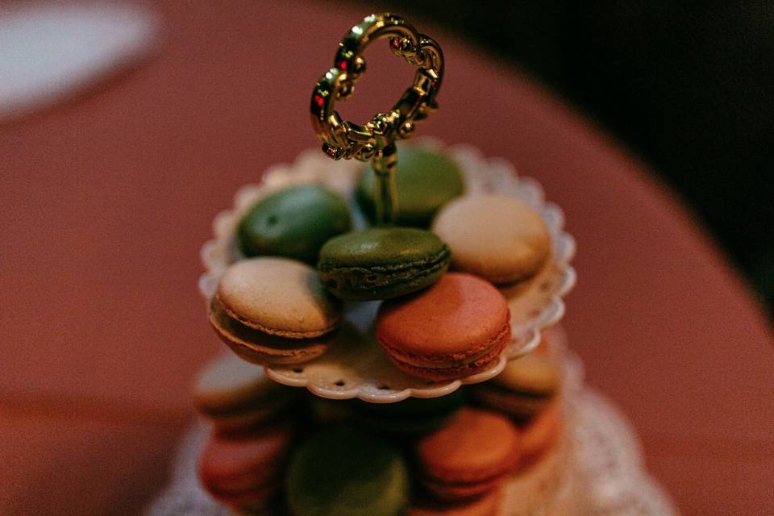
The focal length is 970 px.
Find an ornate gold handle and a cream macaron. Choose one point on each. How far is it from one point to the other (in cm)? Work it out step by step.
Ornate gold handle: pixel (382, 122), depth: about 32.9 cm
Cream macaron: pixel (274, 310), depth: about 33.9 cm
Gap in the image plane: about 7.4 cm
Depth gap = 33.9 - 32.9 = 1.0 cm
Total distance = sqrt(gap in the image plane^2 + depth gap^2) = sqrt(7.4^2 + 1.0^2) = 7.5 cm
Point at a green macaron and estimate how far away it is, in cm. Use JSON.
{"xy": [381, 263], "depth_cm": 32.7}
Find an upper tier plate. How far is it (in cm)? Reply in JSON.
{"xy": [370, 358], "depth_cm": 35.3}
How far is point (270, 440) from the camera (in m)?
0.40
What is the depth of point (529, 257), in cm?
36.5
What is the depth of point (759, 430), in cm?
49.0
